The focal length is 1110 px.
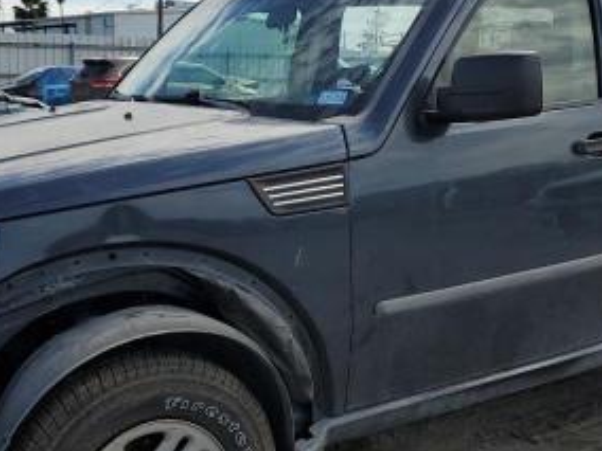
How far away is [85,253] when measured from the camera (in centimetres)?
292

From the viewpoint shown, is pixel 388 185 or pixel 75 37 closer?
pixel 388 185

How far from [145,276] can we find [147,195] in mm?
227

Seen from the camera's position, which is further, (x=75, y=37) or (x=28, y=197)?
(x=75, y=37)

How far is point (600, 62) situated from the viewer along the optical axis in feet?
13.3

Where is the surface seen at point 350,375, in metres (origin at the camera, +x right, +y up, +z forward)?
(0.15, -0.47, 3.42)

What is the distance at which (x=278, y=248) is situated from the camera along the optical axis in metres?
3.20

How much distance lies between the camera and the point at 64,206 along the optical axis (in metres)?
2.87

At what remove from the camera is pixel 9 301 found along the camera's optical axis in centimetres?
280

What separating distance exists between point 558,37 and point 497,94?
812 millimetres

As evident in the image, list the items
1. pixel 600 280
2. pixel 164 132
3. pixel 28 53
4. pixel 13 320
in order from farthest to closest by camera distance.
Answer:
pixel 28 53, pixel 600 280, pixel 164 132, pixel 13 320

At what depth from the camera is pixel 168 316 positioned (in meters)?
2.99

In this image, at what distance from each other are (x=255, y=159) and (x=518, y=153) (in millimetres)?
1008

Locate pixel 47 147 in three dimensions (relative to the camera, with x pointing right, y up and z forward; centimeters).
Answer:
(-74, 23, 325)

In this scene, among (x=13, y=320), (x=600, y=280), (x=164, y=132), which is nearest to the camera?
(x=13, y=320)

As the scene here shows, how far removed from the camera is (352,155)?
3.33m

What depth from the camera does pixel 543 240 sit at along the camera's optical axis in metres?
3.81

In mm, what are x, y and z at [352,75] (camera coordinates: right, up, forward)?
(167, 483, 3598)

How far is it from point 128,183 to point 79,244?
0.71 feet

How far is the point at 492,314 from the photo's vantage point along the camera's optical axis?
3713 millimetres

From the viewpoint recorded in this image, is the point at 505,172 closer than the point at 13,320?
No

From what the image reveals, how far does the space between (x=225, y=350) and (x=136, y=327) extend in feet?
1.00

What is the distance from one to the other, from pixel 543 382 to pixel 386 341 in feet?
2.76
